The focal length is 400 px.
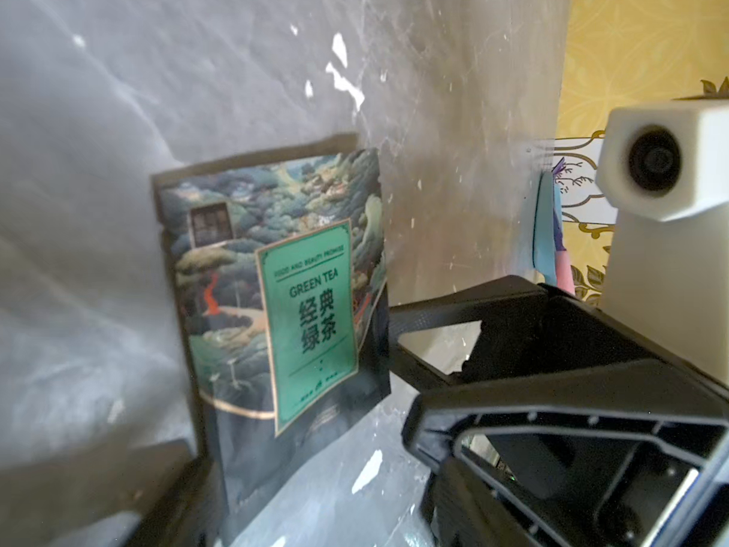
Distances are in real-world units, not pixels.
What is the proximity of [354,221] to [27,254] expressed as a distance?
90 mm

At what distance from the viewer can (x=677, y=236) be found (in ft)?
0.47

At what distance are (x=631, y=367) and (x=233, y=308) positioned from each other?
0.12 m

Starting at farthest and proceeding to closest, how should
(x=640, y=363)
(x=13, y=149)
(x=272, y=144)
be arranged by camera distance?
(x=640, y=363) → (x=272, y=144) → (x=13, y=149)

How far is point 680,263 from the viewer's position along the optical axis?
14.4 centimetres

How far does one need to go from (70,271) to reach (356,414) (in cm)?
11.1

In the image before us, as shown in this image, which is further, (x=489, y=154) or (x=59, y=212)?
(x=489, y=154)

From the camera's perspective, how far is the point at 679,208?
5.18 inches

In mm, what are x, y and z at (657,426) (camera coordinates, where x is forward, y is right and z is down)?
(115, 75, 37)

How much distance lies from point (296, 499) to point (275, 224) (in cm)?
8.8

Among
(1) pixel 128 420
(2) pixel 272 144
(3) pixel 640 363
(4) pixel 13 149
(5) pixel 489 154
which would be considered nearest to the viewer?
(4) pixel 13 149

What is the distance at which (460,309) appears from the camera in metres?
0.16

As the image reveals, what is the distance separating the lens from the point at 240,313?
96 millimetres

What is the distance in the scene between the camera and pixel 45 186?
0.06 m

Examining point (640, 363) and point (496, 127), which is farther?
point (496, 127)

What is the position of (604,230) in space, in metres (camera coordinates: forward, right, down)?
(0.681, 0.375, -0.065)

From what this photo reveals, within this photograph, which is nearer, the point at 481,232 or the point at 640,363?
the point at 640,363

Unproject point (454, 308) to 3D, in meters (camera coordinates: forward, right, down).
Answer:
(0.161, 0.034, 0.012)

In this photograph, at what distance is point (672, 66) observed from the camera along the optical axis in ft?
2.04

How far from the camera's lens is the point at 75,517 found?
0.232 ft

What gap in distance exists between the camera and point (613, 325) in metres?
0.16

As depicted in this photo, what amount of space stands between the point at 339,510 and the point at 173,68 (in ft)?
0.51

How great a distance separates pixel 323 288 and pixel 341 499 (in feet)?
0.30
